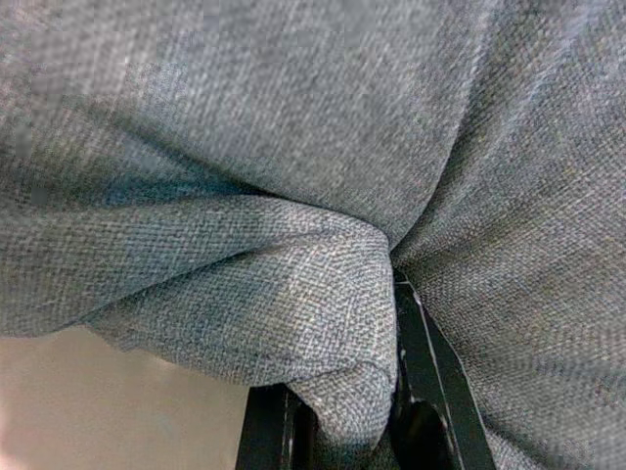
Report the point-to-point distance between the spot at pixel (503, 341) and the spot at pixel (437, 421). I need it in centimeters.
It comes to 3 cm.
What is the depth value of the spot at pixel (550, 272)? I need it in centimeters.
Maybe 7 cm.
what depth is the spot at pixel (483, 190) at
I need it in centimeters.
About 7 cm from the camera.
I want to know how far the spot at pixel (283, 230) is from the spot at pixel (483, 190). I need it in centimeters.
Roughly 4 cm.
